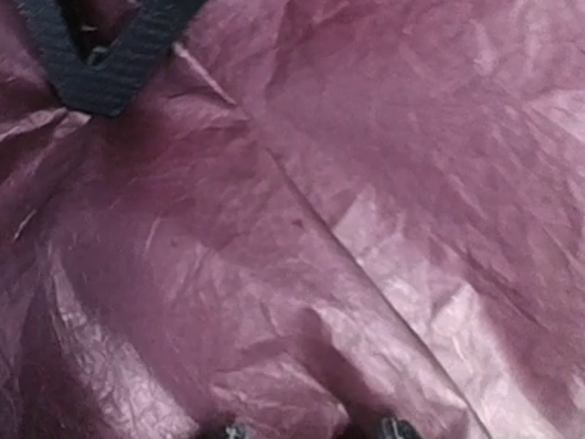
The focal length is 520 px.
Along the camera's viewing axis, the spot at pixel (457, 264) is 4.3 in out.
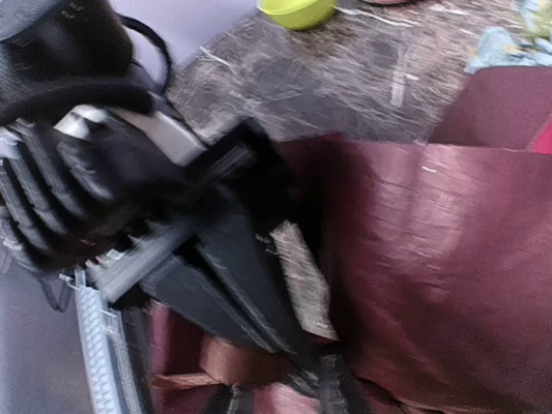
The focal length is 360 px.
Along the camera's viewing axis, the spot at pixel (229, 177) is 5.6 in out.
